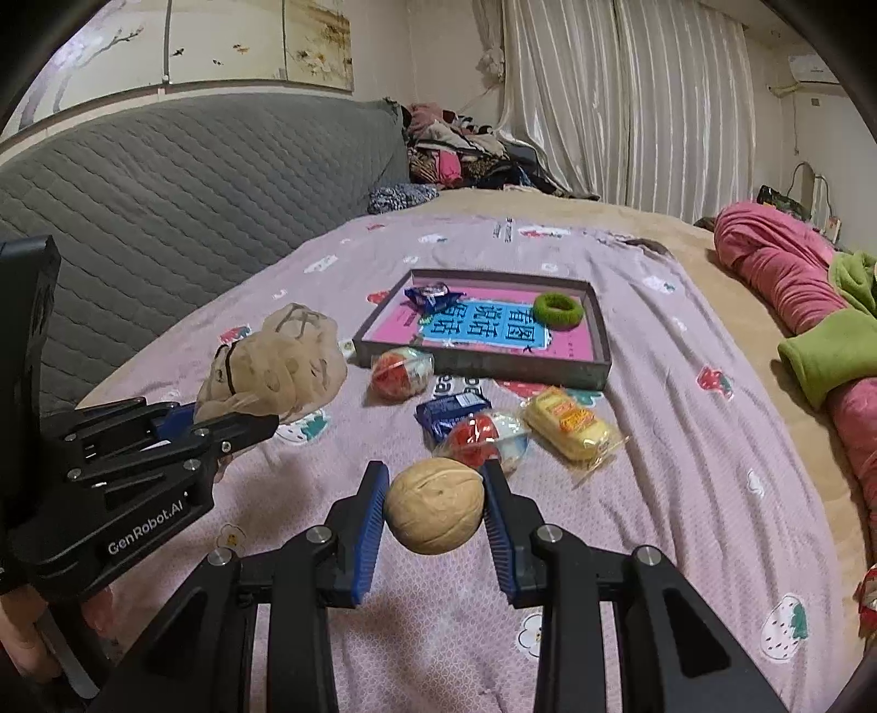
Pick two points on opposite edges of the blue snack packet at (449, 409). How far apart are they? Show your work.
Actual size ≈ 5.8 cm
Opposite edges: (424, 428), (474, 392)
Size in pixels = √((474 − 424)² + (428 − 392)²) = 62 px
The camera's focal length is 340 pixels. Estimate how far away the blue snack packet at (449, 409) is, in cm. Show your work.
Depth = focal length × actual size / size in pixels = 340 × 5.8 / 62 = 31.8 cm
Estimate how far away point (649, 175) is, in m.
1.859
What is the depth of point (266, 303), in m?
0.553
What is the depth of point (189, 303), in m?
0.600
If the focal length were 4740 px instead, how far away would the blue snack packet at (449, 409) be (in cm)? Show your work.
Depth = focal length × actual size / size in pixels = 4740 × 5.8 / 62 = 443.4 cm
